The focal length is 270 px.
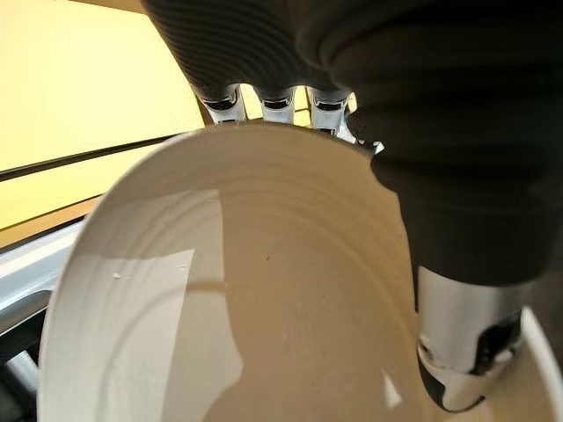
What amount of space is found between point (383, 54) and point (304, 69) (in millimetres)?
36

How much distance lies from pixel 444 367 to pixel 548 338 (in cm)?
3.2

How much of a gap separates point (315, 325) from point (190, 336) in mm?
62

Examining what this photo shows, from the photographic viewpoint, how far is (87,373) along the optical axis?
0.127 metres

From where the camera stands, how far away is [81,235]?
4.75 inches

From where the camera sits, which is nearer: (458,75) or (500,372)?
(458,75)

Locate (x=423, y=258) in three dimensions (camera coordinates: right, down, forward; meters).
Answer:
(0.033, 0.008, 0.067)

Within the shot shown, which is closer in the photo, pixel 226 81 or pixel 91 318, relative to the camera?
pixel 226 81

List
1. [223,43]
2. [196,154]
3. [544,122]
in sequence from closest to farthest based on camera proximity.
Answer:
[544,122]
[223,43]
[196,154]

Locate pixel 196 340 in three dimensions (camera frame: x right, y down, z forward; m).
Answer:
(-0.045, 0.056, 0.137)

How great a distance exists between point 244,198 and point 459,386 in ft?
0.353

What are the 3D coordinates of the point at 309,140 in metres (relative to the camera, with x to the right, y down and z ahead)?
(0.008, -0.032, 0.103)

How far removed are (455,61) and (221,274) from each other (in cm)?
12.9

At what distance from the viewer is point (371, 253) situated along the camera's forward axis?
0.413 ft

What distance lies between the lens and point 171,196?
0.128m

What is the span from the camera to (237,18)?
0.203 ft

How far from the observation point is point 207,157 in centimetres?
11.9

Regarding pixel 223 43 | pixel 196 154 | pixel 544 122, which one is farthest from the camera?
pixel 196 154

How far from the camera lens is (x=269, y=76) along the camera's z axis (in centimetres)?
8.4

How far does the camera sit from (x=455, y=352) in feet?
0.231

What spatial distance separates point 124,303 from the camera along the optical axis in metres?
0.137

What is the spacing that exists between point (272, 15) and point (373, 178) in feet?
0.204

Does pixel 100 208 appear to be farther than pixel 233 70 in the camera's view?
Yes
